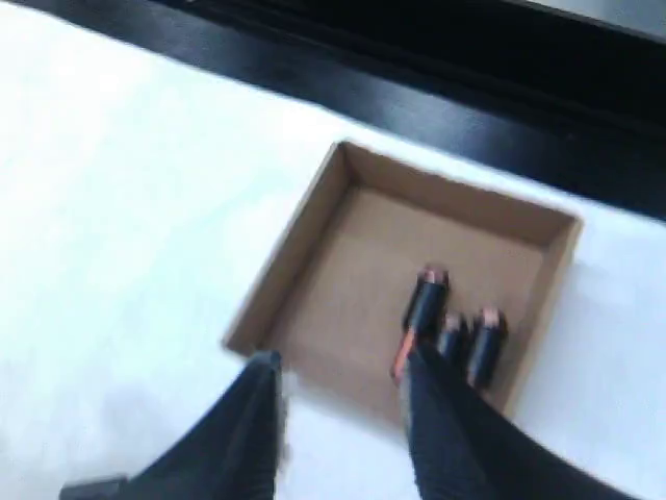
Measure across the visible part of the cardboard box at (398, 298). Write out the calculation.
Actual size ≈ 15.5 cm
Edge pixels: (358, 407), (443, 177)
Apparent size = √((443 − 358)² + (407 − 177)²) = 245 px
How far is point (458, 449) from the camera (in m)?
0.07
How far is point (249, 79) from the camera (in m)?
0.43
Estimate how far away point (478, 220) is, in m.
0.35
